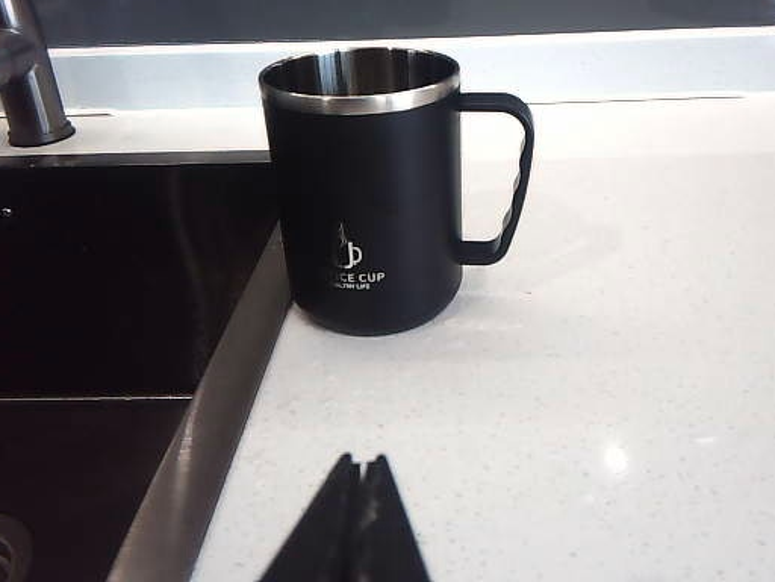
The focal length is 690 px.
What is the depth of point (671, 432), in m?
0.243
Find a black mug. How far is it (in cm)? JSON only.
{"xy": [374, 196], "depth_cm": 25.3}
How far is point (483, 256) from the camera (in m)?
0.313
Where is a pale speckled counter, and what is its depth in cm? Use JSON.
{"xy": [666, 356], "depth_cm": 28.1}
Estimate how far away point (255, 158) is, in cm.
48.2
